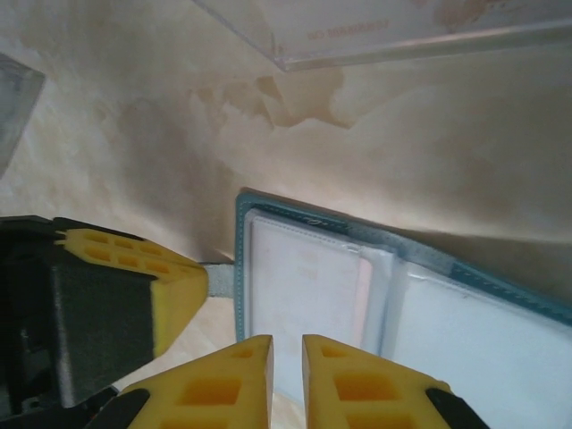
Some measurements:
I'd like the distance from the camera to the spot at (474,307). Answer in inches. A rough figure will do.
Roughly 5 in.
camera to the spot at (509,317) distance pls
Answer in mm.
Roughly 112 mm.
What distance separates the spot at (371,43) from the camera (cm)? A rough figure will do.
Roughly 12 cm.
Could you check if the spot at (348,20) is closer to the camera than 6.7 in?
Yes.
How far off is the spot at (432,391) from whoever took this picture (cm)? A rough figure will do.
Roughly 6 cm.
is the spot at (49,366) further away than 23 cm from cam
No.
